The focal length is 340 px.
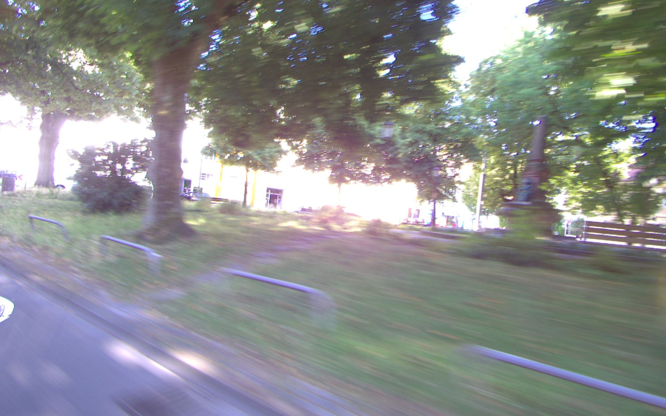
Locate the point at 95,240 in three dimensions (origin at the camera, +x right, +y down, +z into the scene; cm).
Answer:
(-477, 44, 684)

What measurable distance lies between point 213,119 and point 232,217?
3314 millimetres

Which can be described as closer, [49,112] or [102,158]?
[102,158]

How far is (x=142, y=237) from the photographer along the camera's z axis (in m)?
6.78

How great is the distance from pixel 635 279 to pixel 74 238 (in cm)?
1041

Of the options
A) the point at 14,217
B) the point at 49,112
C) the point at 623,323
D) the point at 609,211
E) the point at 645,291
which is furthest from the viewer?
the point at 49,112

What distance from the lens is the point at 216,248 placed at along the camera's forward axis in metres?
6.71

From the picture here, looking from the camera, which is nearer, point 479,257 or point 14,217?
point 479,257

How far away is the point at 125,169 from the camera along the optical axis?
10.8 m

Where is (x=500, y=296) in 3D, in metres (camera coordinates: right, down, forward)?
(2.38, 1.09, 4.90)

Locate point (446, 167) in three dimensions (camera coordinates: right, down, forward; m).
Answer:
(8.35, -3.56, 25.55)

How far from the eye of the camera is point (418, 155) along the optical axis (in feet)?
81.7

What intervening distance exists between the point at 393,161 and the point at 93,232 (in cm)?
1854

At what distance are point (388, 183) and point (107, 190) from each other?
683 inches

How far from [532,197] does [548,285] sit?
999 centimetres

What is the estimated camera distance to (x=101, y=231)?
752cm

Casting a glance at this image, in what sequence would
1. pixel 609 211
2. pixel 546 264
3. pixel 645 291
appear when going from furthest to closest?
1. pixel 609 211
2. pixel 546 264
3. pixel 645 291

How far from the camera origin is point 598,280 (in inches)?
221

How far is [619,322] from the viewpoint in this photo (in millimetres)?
4136

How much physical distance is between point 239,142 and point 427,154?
1635cm

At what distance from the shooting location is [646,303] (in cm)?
467

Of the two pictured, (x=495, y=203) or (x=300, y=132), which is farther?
(x=495, y=203)

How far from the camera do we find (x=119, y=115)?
781 inches
